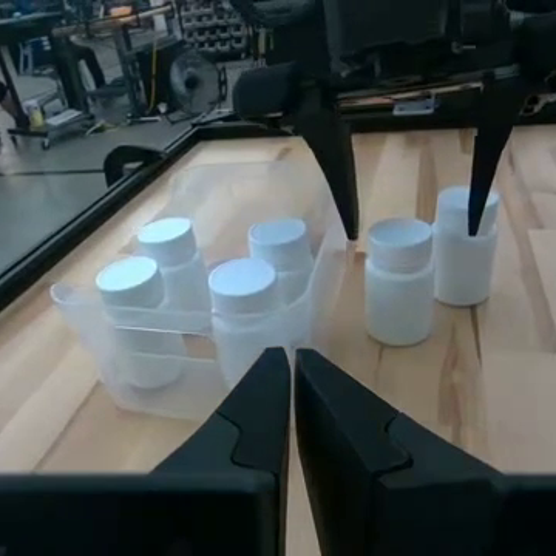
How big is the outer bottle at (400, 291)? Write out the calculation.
Physical size: about 7.4 cm
Edges: (400, 220), (400, 345)
Size in the image = 345 - 220 = 125 px
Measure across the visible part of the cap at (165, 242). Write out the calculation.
Physical size: about 3.3 cm
Edges: (141, 248), (194, 236)
Size in the image = sqrt((194 - 141)^2 + (248 - 236)^2) = 54 px
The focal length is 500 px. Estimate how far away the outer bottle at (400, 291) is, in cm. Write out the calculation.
Distance = focal length * physical size / size in the image = 500 * 7.4 / 125 = 29.6 cm
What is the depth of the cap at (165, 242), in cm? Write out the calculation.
Distance = focal length * physical size / size in the image = 500 * 3.3 / 54 = 30.6 cm
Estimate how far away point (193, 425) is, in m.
0.27
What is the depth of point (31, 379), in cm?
31.5
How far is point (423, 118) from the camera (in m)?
0.63
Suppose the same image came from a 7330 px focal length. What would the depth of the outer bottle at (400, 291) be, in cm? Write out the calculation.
Distance = focal length * physical size / size in the image = 7330 * 7.4 / 125 = 433.9 cm
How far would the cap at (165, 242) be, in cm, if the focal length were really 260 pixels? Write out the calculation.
Distance = focal length * physical size / size in the image = 260 * 3.3 / 54 = 15.9 cm
